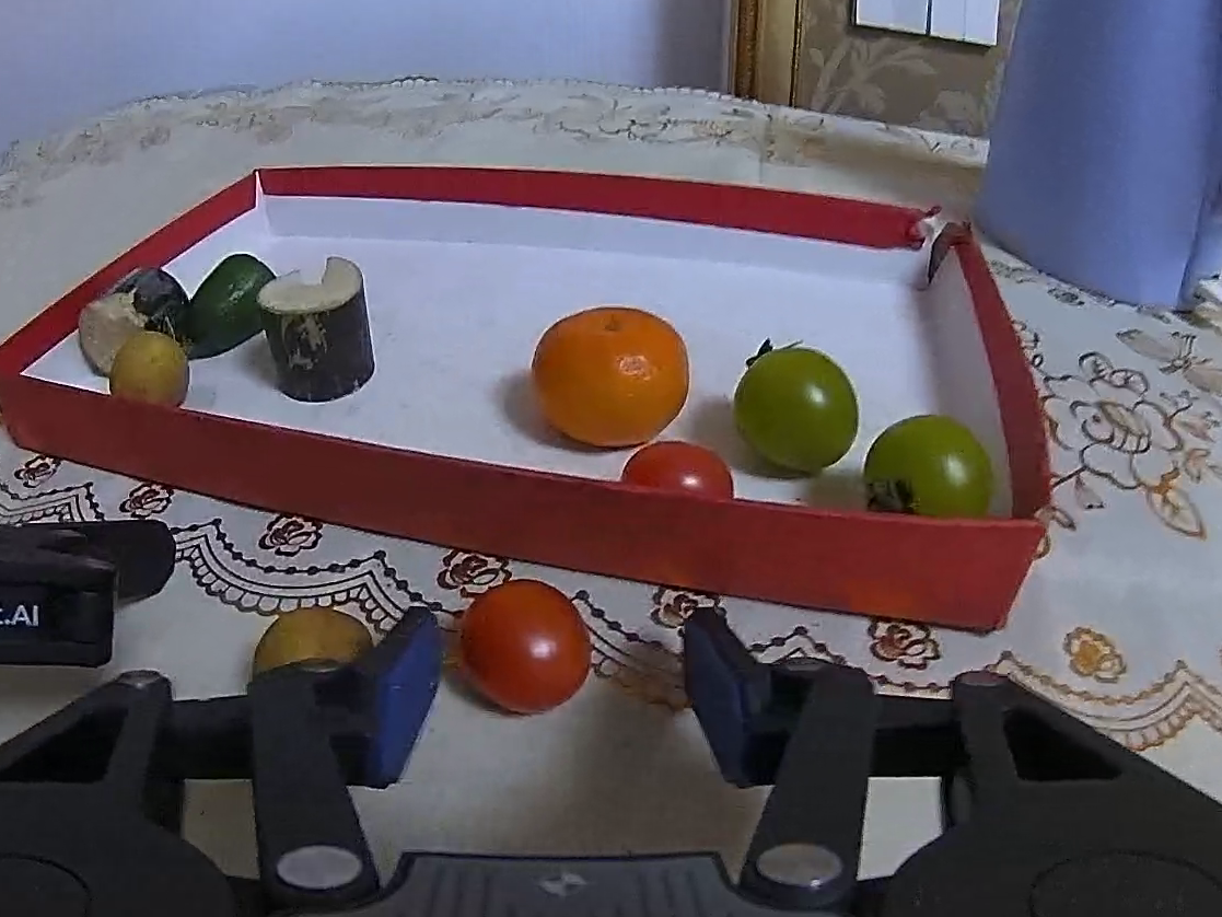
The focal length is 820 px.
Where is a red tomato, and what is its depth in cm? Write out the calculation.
Position in the image: (524, 637)
Edges: (494, 587), (554, 707)
Apparent size = √((554 − 494)² + (707 − 587)²) = 134 px
True size ≈ 2.7 cm
Depth = focal length × true size ÷ apparent size = 820 × 2.7 ÷ 134 = 16.5 cm
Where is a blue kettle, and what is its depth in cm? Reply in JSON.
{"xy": [1119, 177], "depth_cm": 30.4}
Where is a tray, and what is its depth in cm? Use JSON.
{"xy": [524, 503], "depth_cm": 18.3}
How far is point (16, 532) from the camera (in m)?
0.137
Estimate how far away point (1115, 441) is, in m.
0.234
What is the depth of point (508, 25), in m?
0.886
